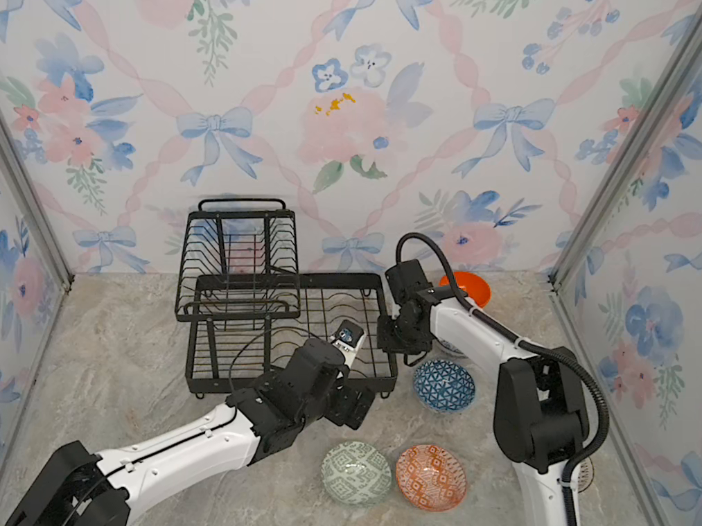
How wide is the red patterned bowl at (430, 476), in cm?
12.1
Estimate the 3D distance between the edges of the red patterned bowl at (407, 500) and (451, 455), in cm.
10.8
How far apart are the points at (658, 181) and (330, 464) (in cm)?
78.6
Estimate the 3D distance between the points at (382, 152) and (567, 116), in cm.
33.7
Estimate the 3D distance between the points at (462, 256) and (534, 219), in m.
0.17
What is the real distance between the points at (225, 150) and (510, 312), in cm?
71.2
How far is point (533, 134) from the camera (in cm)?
98.4
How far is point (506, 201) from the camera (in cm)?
110.3
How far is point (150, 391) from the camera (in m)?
1.04
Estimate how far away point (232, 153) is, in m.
1.02
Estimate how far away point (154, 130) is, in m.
0.98
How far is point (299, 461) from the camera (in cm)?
94.1
